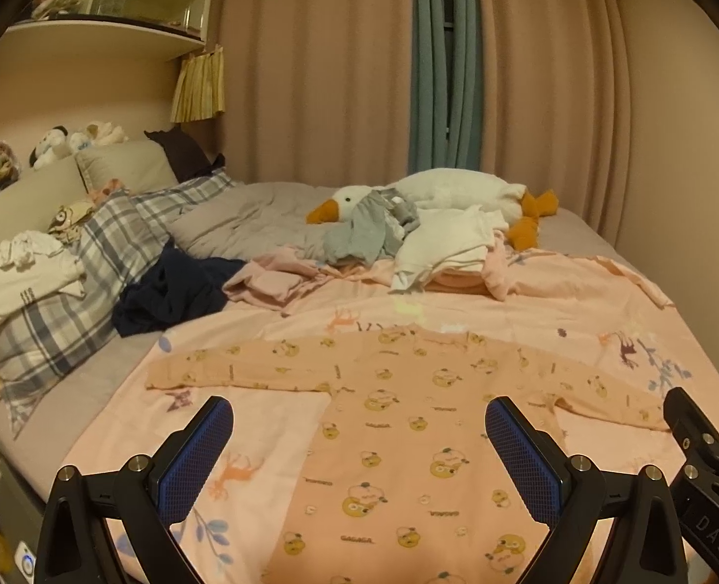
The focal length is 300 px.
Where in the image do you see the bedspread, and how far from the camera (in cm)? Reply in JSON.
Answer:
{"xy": [534, 314], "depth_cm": 60.3}

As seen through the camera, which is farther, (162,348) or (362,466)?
(162,348)

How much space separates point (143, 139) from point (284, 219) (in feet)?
2.696

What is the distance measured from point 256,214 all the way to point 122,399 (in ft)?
2.641

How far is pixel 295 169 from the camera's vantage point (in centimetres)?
145.6

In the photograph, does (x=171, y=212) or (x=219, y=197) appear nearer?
(x=171, y=212)

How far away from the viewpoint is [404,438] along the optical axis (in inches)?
13.82

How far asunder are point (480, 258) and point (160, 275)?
26.38 inches

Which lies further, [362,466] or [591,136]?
[591,136]

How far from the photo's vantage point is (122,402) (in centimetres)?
36.8

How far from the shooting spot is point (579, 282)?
2.151 feet

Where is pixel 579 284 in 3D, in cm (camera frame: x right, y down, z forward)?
(58.5, -2.9, 65.3)

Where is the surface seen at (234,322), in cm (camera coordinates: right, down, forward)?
(-25.7, 5.9, 58.5)

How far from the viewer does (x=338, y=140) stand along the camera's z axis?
4.479 ft

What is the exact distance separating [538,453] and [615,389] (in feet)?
1.744

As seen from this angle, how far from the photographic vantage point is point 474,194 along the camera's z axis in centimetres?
90.3

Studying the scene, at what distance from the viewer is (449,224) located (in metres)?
0.699

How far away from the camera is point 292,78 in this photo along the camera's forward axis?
121.8 centimetres
